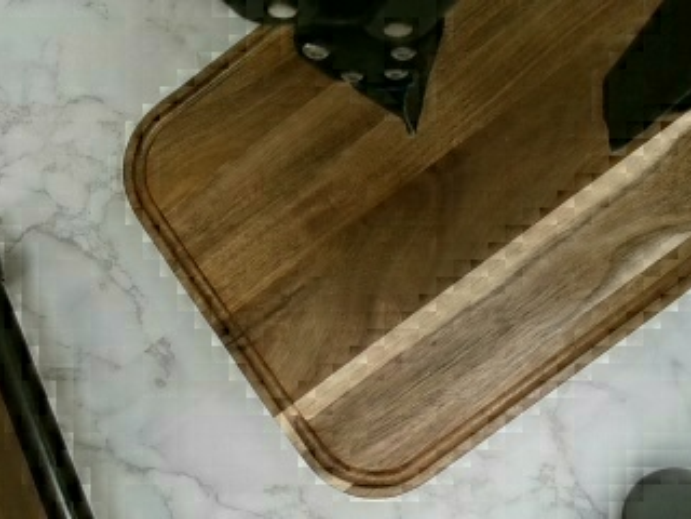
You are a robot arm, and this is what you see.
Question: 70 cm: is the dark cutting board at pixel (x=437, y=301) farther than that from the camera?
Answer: No.

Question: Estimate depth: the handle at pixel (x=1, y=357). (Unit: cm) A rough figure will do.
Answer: About 40 cm from the camera.

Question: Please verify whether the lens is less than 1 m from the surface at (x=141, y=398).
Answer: Yes.

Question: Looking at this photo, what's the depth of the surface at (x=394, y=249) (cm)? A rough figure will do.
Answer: Estimated at 43 cm.

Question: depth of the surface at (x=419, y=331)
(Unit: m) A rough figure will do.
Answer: The surface at (x=419, y=331) sits about 0.43 m away.

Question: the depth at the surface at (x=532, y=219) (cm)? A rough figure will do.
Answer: Estimated at 42 cm.

